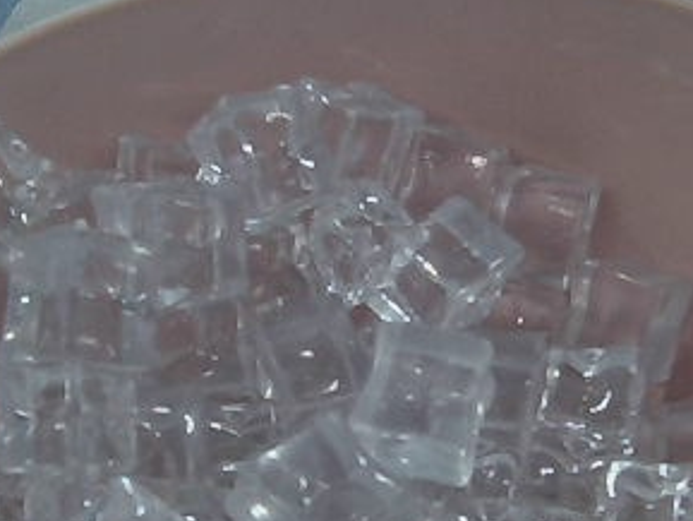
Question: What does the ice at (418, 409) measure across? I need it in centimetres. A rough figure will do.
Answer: roughly 2 cm

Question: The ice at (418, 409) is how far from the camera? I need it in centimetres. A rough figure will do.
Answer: Roughly 20 cm from the viewpoint.

